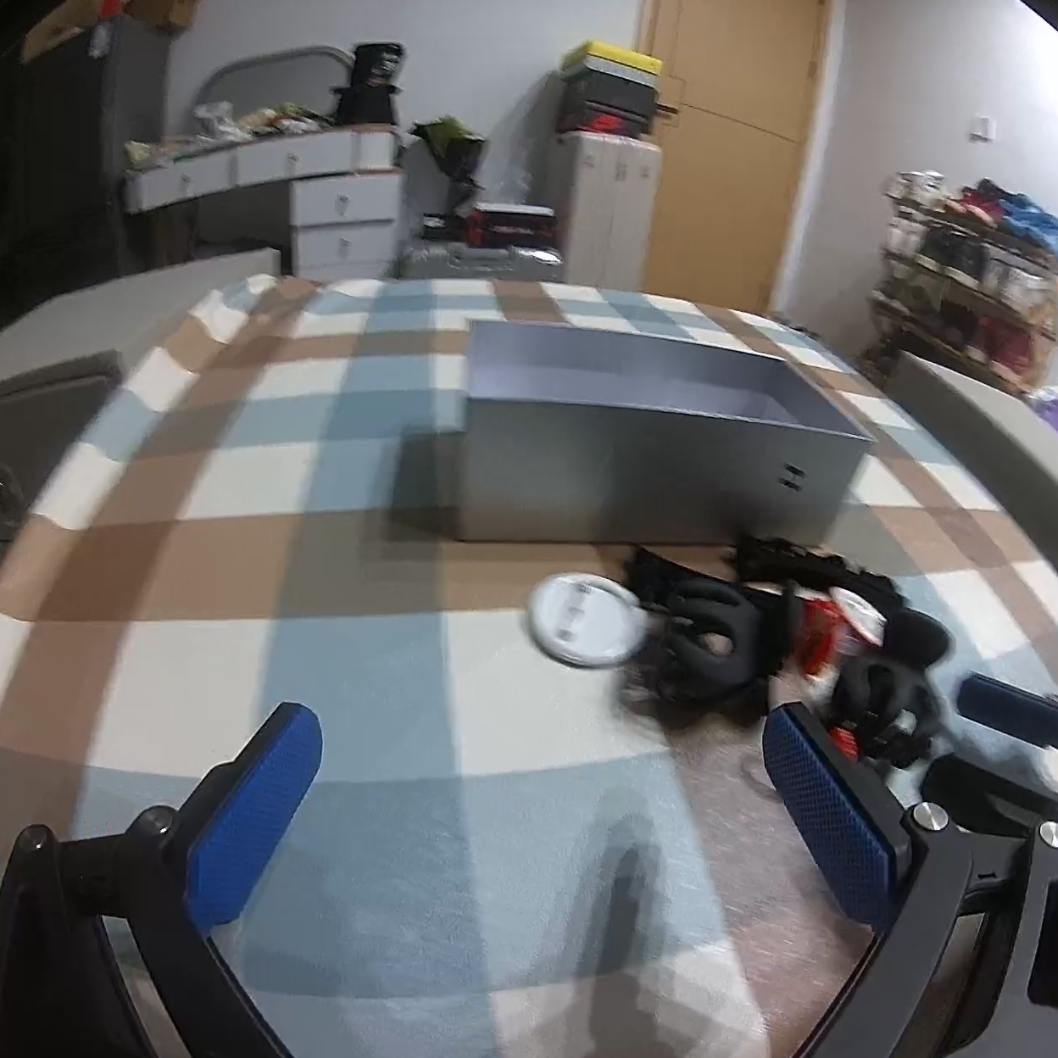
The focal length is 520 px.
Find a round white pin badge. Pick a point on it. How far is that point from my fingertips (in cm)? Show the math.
Where the fingertips would meet: pixel (540, 697), depth ≈ 13.1 cm
Round white pin badge: pixel (581, 617), depth ≈ 18.6 cm
Ahead = object depth − fingertip depth = 18.6 − 13.1 = 5.5 cm
Right of the fingertips ≈ 1.5 cm
Down from the fingertips ≈ -1.5 cm
Total distance = √(ahead² + right² + down²) = √(5.5² + 1.5² + (-1.5)²) = 5.9 cm
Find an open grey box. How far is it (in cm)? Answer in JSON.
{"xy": [651, 458], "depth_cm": 19.4}
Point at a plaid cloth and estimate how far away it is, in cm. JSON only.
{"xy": [286, 526], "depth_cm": 20.7}
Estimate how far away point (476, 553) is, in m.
0.208
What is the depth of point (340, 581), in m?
0.188
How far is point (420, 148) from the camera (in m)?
1.446
